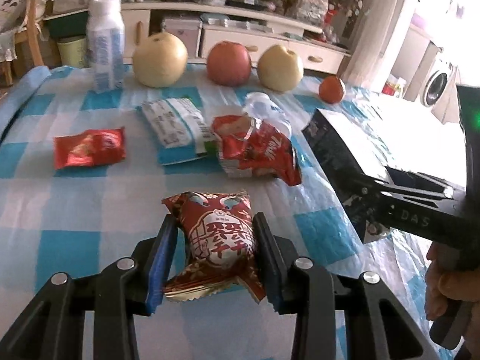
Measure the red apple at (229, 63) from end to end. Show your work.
Real span ~ 7.0 cm
Edges: (206, 60), (251, 67)
Span in pixels = sqrt((251 - 206)**2 + (67 - 60)**2) = 46 px
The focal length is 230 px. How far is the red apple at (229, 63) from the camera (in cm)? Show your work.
Distance from the camera = focal length * real span / span in pixels = 230 * 7.0 / 46 = 35.0 cm
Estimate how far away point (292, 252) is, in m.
0.084
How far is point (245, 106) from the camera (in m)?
0.290
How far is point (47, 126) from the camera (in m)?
0.231
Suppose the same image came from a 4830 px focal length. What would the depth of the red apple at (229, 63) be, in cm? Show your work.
Distance from the camera = focal length * real span / span in pixels = 4830 * 7.0 / 46 = 735.0 cm
